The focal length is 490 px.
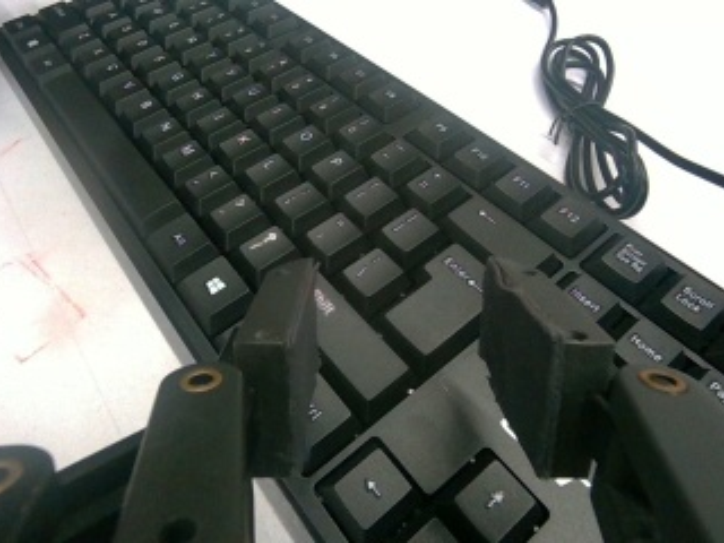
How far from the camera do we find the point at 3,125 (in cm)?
22.7

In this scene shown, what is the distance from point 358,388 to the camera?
12.4cm

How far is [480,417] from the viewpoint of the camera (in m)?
0.122

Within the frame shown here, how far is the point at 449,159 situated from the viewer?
174mm

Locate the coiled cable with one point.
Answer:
(593, 125)

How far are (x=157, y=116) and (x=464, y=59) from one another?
15.2cm

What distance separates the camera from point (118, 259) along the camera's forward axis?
6.95 inches

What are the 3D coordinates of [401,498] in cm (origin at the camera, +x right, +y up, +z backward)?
(0.9, -5.1, -10.9)

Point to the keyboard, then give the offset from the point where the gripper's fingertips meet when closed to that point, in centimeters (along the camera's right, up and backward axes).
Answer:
(252, 136), offset (-4.9, 5.7, -7.1)

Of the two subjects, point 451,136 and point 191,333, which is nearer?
point 191,333

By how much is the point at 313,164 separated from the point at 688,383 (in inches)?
5.42

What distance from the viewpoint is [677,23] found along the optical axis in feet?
0.879

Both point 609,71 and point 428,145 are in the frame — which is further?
point 609,71

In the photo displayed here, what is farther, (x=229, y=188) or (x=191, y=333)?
(x=229, y=188)

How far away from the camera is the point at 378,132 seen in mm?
181

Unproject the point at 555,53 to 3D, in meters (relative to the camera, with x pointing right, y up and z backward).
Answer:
(0.096, 0.108, -0.244)

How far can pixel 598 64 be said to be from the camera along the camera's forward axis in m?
0.231

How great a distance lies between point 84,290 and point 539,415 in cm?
15.6

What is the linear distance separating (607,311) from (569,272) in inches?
0.64
